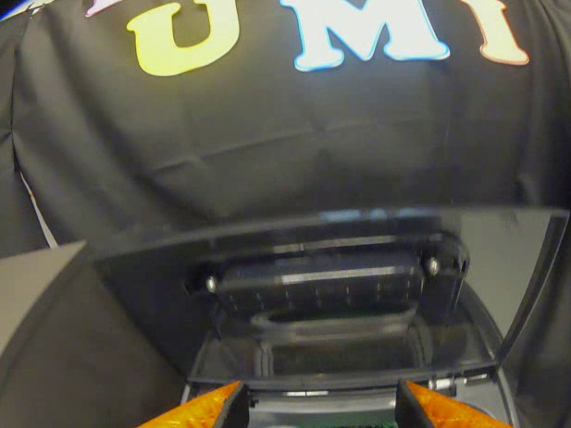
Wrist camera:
farther of point 157,267 and point 524,124:
point 524,124
camera depth of point 467,74 (centimeters):
57.0
less depth (point 371,421 vs point 279,392):
point 371,421
